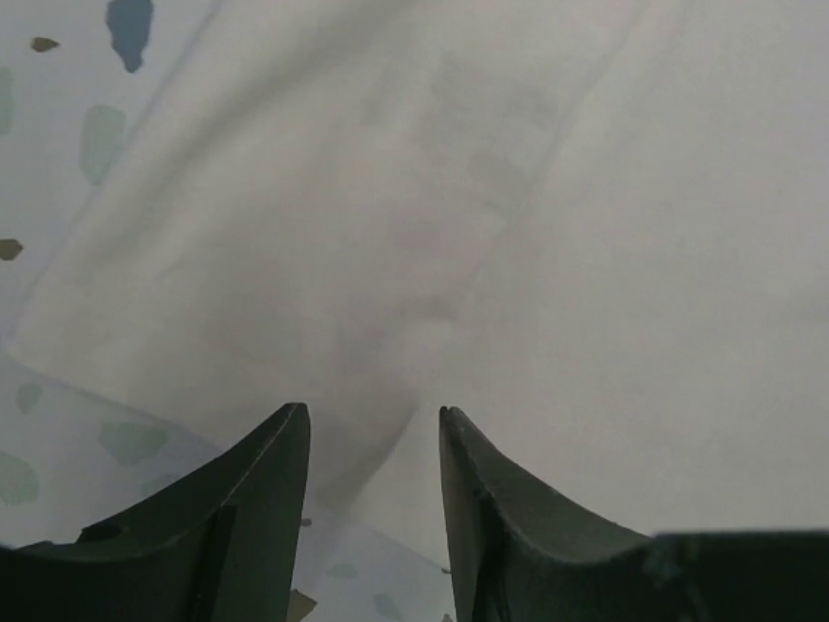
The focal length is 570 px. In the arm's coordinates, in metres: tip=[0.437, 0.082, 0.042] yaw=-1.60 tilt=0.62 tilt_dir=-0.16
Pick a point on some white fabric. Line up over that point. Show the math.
White fabric: at (654, 350)
Going straight down, the gripper lands at: (368, 379)
Error right in the picture ≈ 0.096 m
Error up in the picture ≈ 0.007 m
Picture right, in the arm's axes = (cos(yaw), sin(yaw)) = (cos(-1.60), sin(-1.60)) = (-0.029, -1.000)
Picture up, in the arm's axes = (-sin(yaw), cos(yaw)) = (1.000, -0.029)
Move = error right * picture right + error up * picture up = 0.096 * (-0.029, -1.000) + 0.007 * (1.000, -0.029) = (0.004, -0.096) m
Target = tip + move = (0.437, 0.082) + (0.004, -0.096) = (0.441, -0.014) m
Distance to move = sqrt(0.004^2 + (-0.096)^2) = 0.096 m
Lined up already (within 0.02 m)? 0.096 >= 0.02, so no
